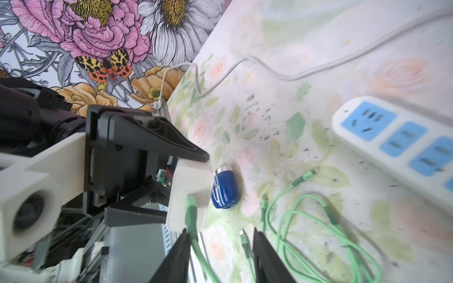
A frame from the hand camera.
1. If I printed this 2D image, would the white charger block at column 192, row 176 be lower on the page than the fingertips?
no
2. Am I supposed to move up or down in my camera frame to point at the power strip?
up
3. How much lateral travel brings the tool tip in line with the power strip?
0.175 m to the right
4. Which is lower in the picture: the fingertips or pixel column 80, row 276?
pixel column 80, row 276
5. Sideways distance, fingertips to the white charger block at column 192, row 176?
0.024 m to the left
